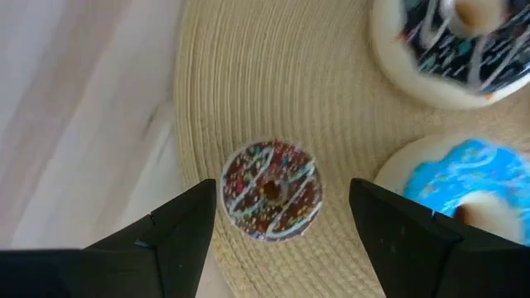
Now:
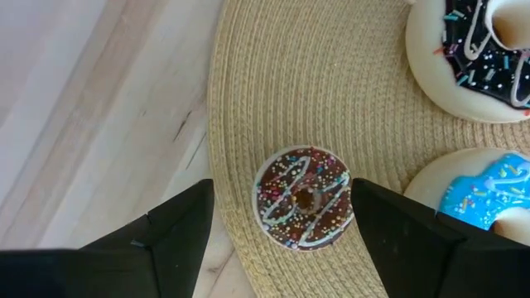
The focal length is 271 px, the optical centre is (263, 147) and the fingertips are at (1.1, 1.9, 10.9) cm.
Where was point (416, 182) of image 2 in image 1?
[385, 170]
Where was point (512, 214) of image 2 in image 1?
[475, 198]
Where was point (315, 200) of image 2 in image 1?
[282, 192]
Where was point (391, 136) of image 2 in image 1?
[360, 126]
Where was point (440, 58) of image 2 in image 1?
[401, 45]
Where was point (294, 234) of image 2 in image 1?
[260, 226]
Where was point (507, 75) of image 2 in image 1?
[465, 60]
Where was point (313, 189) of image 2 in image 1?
[279, 180]
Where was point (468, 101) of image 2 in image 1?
[431, 88]
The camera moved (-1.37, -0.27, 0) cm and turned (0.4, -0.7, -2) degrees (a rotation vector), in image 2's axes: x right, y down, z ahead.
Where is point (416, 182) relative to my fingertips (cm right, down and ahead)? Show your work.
Match in image 1: (385, 170)
Lens distortion: small
Without the rotation = (385, 170) rotated by (-0.4, 0.7, 2) degrees = (388, 176)
Shift in x = 388 - 416 = -28 px
Pixels from centre = 388 - 263 = 125 px
Depth = (focal length · move right - pixels from centre · move ahead) / shift = (271 · (-1.37) - 125 · 0) / (-28) = (-371.27 - 0) / (-28) = -371.27 / (-28) = 13.3 cm
Right of the camera = (x - centre x) · depth / focal length = (416 - 263) · 13.3 / 271 = 7.5 cm
Down from the camera = (y - centre y) · depth / focal length = (182 - 147) · 13.3 / 271 = 1.7 cm
From the fingertips = (right, down, depth) - fingertips = (7.5, 1.7, 13.3) - (1.1, 1.9, 10.9) = (6.4, -0.2, 2.4) cm
Between the fingers? no
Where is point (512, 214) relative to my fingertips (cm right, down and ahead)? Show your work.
Match in image 1: (475, 198)
Lens distortion: small
Without the rotation = (475, 198) rotated by (-0.4, 0.7, 2) degrees = (479, 208)
Shift in x = 479 - 512 = -33 px
Pixels from centre = 479 - 263 = 216 px
Depth = (focal length · move right - pixels from centre · move ahead) / shift = (271 · (-1.37) - 216 · 0) / (-33) = (-371.27 - 0) / (-33) = -371.27 / (-33) = 11.3 cm
Right of the camera = (x - centre x) · depth / focal length = (512 - 263) · 11.3 / 271 = 10.4 cm
Down from the camera = (y - centre y) · depth / focal length = (214 - 147) · 11.3 / 271 = 2.8 cm
From the fingertips = (right, down, depth) - fingertips = (10.4, 2.8, 11.3) - (1.1, 1.9, 10.9) = (9.3, 0.9, 0.4) cm
Between the fingers? no
